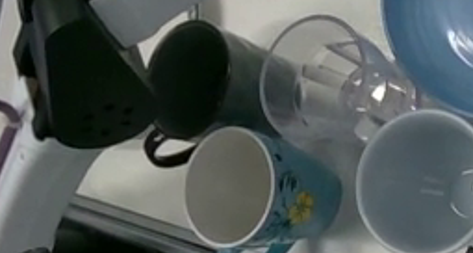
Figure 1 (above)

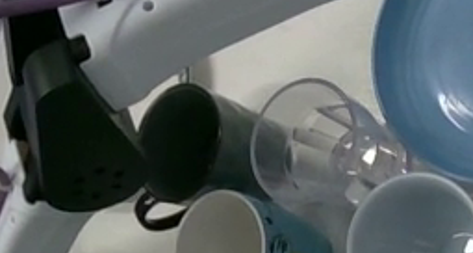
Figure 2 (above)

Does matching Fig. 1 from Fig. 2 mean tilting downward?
yes

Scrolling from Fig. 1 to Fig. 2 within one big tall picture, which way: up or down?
up

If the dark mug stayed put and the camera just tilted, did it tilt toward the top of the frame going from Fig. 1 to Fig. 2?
yes

